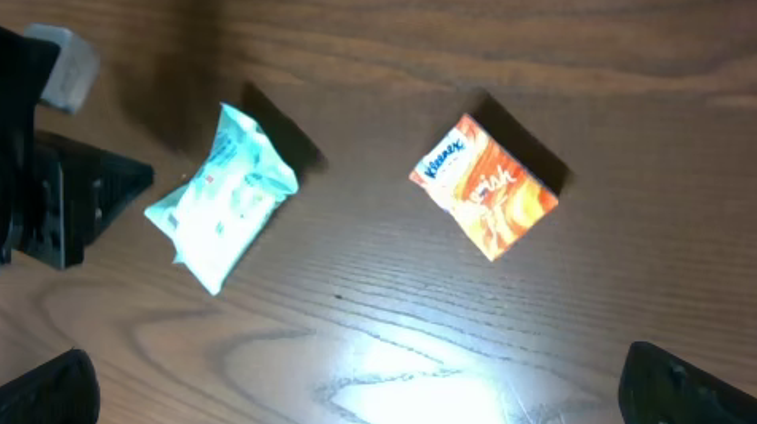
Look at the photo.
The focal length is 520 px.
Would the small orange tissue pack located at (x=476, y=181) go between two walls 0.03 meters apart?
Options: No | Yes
No
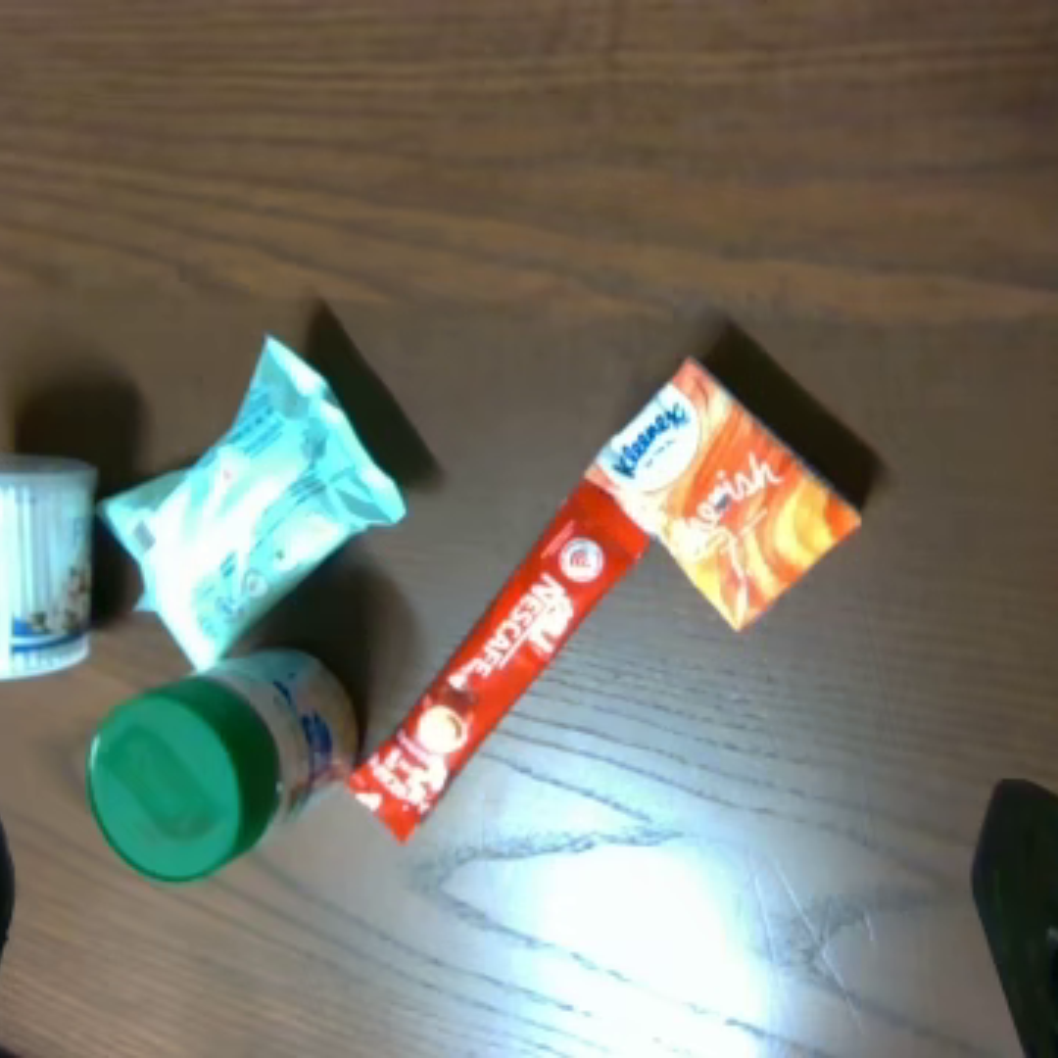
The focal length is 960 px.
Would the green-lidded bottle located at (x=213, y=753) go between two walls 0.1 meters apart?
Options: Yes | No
Yes
